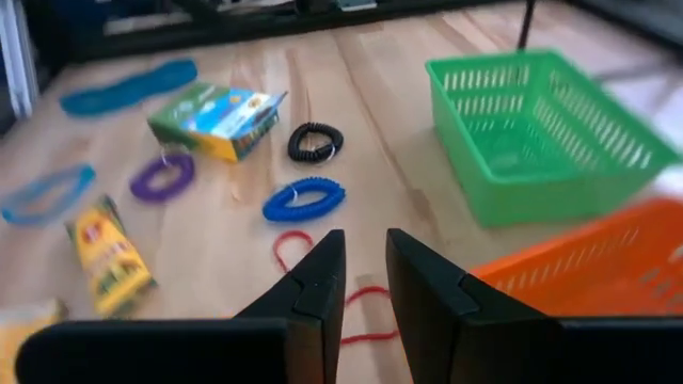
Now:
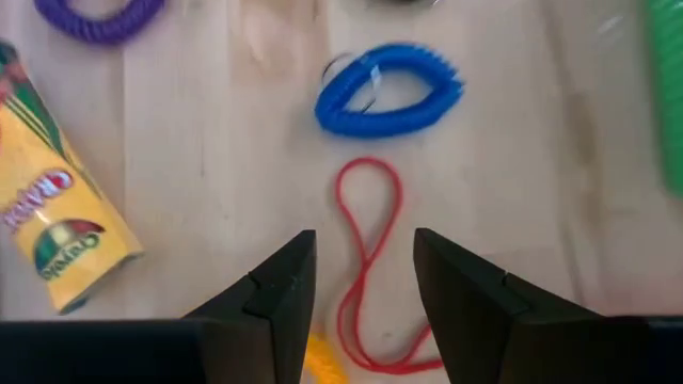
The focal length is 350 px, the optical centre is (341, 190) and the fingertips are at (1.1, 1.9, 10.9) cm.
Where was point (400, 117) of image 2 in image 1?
[312, 207]
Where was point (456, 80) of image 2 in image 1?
[341, 188]
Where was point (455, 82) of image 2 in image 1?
[340, 189]
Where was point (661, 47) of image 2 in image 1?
[455, 164]
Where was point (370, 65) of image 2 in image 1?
[293, 189]
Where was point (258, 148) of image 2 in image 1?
[232, 236]
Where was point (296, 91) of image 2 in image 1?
[255, 210]
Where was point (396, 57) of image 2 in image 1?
[307, 184]
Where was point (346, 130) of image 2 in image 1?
[281, 218]
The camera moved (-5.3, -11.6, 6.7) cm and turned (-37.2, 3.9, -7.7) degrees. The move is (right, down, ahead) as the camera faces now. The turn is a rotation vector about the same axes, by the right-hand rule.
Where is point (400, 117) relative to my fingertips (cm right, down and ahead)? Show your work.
In image 1: (312, 207)
Lens distortion: small
Without the rotation = (312, 207) rotated by (37.2, -3.9, 7.7) degrees = (294, -58)
Shift in y = -58 − 117 = -175 px
Pixels from centre = -58 − 190 = -248 px
Depth = (focal length × move down − pixels from centre × move ahead) / shift = (350 × (-11.6) − (-248) × 6.7) / (-175) = (-4060 − (-1661.6)) / (-175) = -2398.4 / (-175) = 13.7 cm
Right of the camera = (x − centre x) × depth / focal length = (400 − 341) × 13.7 / 350 = 2.3 cm
Down from the camera = (y − centre y) × depth / focal length = (117 − 190) × 13.7 / 350 = -2.9 cm
From the fingertips = (right, down, depth) − fingertips = (2.3, -2.9, 13.7) − (1.1, 1.9, 10.9) = (1.2, -4.8, 2.8) cm
If I closed now, would that point be between the fingertips? no
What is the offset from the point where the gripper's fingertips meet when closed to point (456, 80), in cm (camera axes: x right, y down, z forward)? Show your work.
In image 1: (341, 188)
Lens distortion: small
Without the rotation = (341, 188) rotated by (37.2, -3.9, 7.7) degrees = (332, -80)
Shift in y = -80 − 80 = -160 px
Pixels from centre = -80 − 190 = -270 px
Depth = (focal length × move down − pixels from centre × move ahead) / shift = (350 × (-11.6) − (-270) × 6.7) / (-160) = (-4060 − (-1809)) / (-160) = -2251 / (-160) = 14.1 cm
Right of the camera = (x − centre x) × depth / focal length = (456 − 341) × 14.1 / 350 = 4.6 cm
Down from the camera = (y − centre y) × depth / focal length = (80 − 190) × 14.1 / 350 = -4.4 cm
From the fingertips = (right, down, depth) − fingertips = (4.6, -4.4, 14.1) − (1.1, 1.9, 10.9) = (3.5, -6.3, 3.2) cm
If I closed now, would that point be between the fingertips? no
